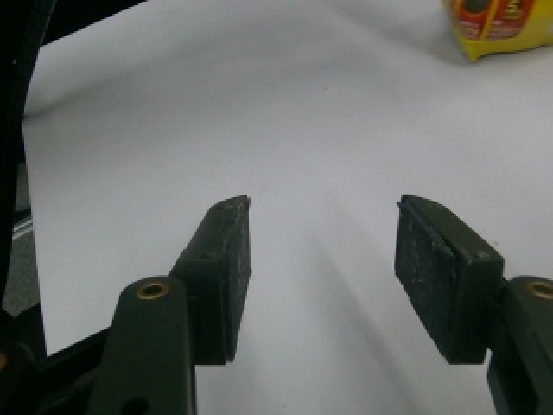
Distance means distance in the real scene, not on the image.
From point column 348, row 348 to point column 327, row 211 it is 6 cm.
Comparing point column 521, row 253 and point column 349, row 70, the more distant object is point column 349, row 70.
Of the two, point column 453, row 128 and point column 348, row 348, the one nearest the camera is point column 348, row 348.
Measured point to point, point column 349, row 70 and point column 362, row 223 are 11 cm apart.
